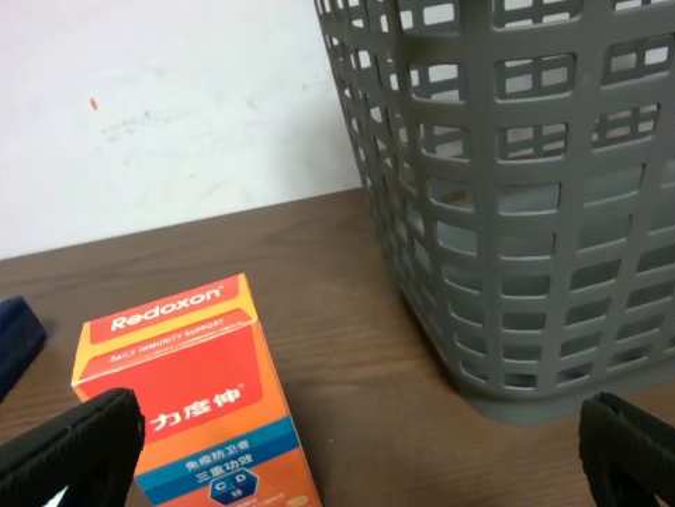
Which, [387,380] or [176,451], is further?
[387,380]

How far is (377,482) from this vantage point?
0.260 m

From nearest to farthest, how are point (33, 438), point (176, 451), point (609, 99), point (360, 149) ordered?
1. point (33, 438)
2. point (609, 99)
3. point (176, 451)
4. point (360, 149)

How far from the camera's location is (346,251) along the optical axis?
493 mm

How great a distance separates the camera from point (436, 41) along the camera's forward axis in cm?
15.7

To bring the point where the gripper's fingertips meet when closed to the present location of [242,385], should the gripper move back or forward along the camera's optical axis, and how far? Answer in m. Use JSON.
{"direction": "forward", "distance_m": 0.091}

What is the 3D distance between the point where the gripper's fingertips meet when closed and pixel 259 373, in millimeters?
99

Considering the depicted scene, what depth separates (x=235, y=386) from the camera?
0.610 feet

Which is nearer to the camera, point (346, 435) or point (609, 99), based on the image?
point (609, 99)

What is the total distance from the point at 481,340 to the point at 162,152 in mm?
483

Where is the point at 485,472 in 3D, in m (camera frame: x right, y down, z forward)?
(0.084, 0.124, 0.253)

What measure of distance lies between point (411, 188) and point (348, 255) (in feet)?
0.884

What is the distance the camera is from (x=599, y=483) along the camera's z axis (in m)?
0.084

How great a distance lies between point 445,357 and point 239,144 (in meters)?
0.416

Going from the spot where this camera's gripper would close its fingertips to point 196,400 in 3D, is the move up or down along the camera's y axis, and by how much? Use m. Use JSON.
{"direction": "down", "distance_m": 0.024}

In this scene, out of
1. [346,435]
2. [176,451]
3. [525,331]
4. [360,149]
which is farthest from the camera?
[360,149]

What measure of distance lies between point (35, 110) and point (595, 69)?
60.1 centimetres

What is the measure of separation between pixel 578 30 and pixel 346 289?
0.321 metres

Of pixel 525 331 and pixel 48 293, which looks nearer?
pixel 525 331

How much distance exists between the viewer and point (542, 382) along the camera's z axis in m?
0.242

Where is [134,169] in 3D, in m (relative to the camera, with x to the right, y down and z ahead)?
(-0.257, -0.106, 0.593)

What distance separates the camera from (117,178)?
0.595 meters

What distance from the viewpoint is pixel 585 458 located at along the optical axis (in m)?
0.090

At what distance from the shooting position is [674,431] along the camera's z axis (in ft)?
0.231

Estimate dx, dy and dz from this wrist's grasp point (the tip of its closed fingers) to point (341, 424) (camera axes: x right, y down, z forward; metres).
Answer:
(-0.002, 0.079, 0.206)

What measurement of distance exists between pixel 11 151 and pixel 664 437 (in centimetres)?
68.3

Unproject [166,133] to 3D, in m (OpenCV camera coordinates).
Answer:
(-0.210, -0.149, 0.575)
